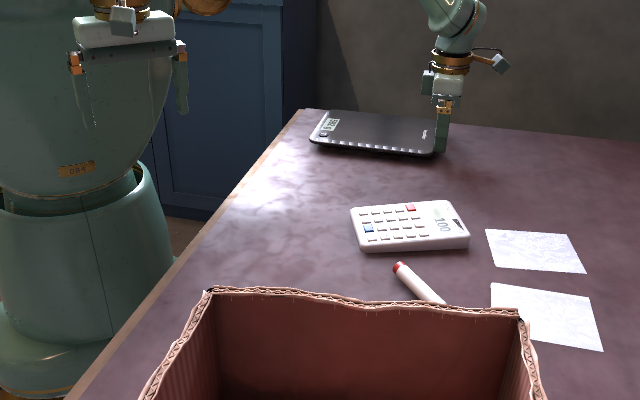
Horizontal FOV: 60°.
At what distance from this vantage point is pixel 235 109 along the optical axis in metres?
1.747

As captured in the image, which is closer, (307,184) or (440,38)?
(307,184)

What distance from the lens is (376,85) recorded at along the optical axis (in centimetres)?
202.4

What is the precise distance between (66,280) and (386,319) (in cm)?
82.8

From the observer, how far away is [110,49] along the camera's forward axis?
66.0 centimetres

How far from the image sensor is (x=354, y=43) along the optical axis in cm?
197.1

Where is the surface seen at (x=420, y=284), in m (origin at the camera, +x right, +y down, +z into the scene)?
(0.114, 0.096, 0.633)

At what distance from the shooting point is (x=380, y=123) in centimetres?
105.8

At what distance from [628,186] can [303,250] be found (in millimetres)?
549

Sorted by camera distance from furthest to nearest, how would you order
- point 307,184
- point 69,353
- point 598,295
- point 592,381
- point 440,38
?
point 69,353
point 440,38
point 307,184
point 598,295
point 592,381

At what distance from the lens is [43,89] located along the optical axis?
84.2 centimetres

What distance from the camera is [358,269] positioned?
68.3cm

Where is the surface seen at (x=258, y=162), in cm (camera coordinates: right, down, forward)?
(-10.5, -6.4, 94.8)

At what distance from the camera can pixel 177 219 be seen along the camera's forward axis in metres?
2.032

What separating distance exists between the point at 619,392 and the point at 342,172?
51.4cm

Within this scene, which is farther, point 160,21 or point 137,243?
point 137,243

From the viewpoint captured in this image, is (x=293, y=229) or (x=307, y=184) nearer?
(x=293, y=229)

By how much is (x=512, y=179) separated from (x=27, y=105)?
2.522 feet

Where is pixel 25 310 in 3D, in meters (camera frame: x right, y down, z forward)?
(-0.575, 0.216, 1.089)

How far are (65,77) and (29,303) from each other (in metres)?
0.482

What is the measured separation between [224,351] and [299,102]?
150.3cm

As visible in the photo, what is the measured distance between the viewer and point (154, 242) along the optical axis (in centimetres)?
115.8

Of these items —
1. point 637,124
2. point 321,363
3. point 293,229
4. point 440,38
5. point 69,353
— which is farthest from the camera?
point 637,124
